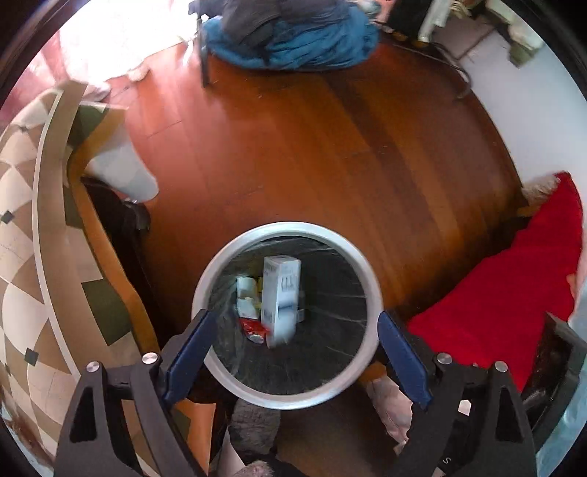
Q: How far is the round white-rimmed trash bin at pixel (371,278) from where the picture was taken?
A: 29.6 cm, roughly.
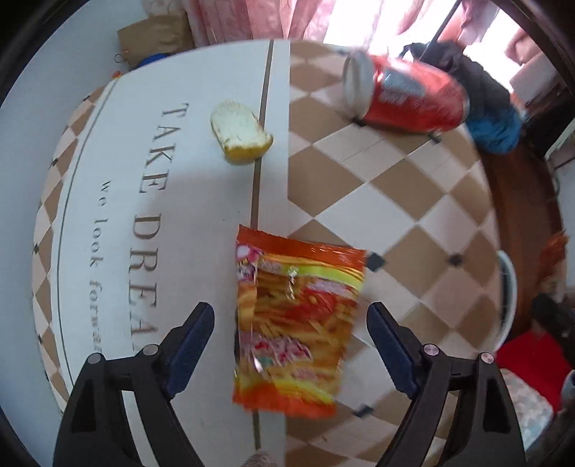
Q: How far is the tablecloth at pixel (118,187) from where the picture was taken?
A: 15.4 cm, roughly.
